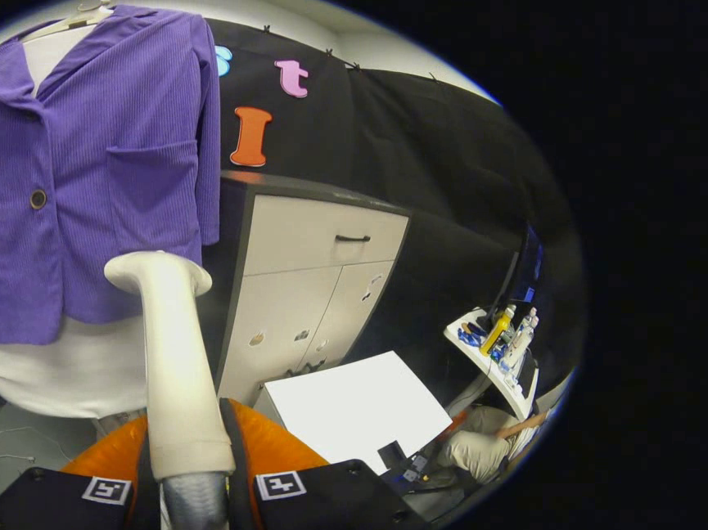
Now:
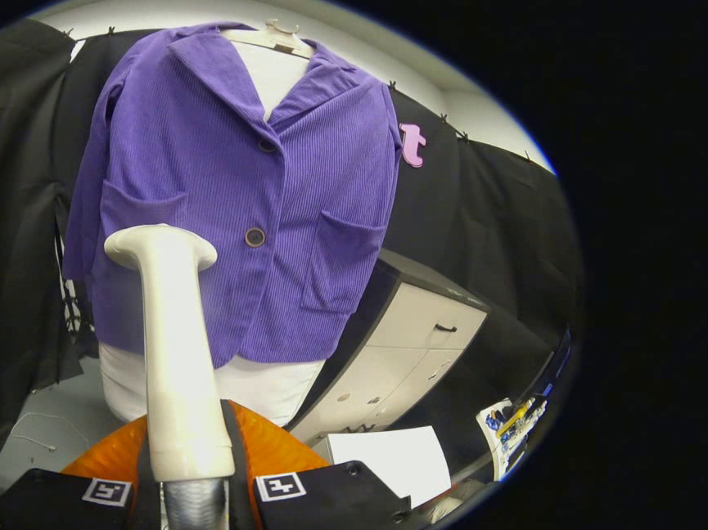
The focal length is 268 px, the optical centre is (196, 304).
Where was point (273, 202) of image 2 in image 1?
[43, 160]
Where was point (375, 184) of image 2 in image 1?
[174, 103]
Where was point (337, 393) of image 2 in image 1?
[246, 336]
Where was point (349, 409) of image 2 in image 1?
[277, 350]
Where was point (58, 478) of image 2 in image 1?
on the gripper
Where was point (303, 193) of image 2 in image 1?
[79, 141]
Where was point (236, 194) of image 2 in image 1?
[13, 168]
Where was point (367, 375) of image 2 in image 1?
[273, 308]
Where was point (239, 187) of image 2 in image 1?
[14, 161]
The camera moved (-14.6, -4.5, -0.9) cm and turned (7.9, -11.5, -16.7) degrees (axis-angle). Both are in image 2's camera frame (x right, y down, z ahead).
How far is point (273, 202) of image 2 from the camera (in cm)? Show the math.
Match in image 1: (43, 160)
Lens distortion: too large to triangulate
Estimated depth ≈ 26.7 cm
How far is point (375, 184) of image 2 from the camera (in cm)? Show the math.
Match in image 1: (174, 103)
Lens distortion: too large to triangulate
Estimated depth ≈ 27.1 cm
